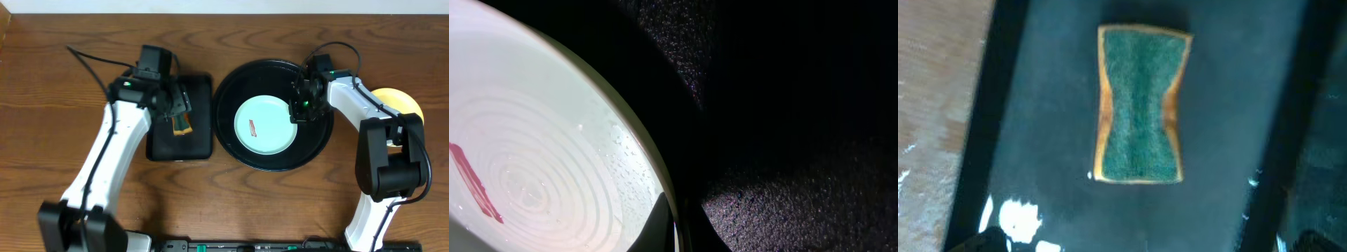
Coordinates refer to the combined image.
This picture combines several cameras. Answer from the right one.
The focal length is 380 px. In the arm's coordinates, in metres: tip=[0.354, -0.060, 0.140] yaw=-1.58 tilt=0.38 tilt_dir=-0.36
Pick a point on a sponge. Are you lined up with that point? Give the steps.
Sponge: at (1143, 105)
Where the gripper would land: (1122, 152)
Gap right in the image ~ 0.013 m
Gap up in the image ~ 0.027 m
Image right, in the arm's axes = (cos(yaw), sin(yaw)) = (cos(-1.58), sin(-1.58)) = (-0.009, -1.000)
Image up, in the arm's axes = (-sin(yaw), cos(yaw)) = (1.000, -0.009)
Move = gap right * image right + gap up * image up = 0.013 * (-0.009, -1.000) + 0.027 * (1.000, -0.009) = (0.027, -0.013) m
Target = tip + move = (0.354, -0.060) + (0.027, -0.013) = (0.381, -0.073) m
Distance to move = sqrt(0.027**2 + (-0.013)**2) = 0.030 m
Lined up (within 0.02 m)? 0.030 >= 0.02, so no
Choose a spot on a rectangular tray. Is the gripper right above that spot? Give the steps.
Rectangular tray: at (1241, 37)
Where the gripper would land: (1122, 152)
Gap right in the image ~ 0.079 m
Gap up in the image ~ 0.071 m
Image right, in the arm's axes = (cos(yaw), sin(yaw)) = (cos(-1.58), sin(-1.58)) = (-0.009, -1.000)
Image up, in the arm's axes = (-sin(yaw), cos(yaw)) = (1.000, -0.009)
Move = gap right * image right + gap up * image up = 0.079 * (-0.009, -1.000) + 0.071 * (1.000, -0.009) = (0.070, -0.080) m
Target = tip + move = (0.354, -0.060) + (0.070, -0.080) = (0.424, -0.140) m
Distance to move = sqrt(0.070**2 + (-0.080)**2) = 0.106 m
Lined up (within 0.02 m)? 0.106 >= 0.02, so no
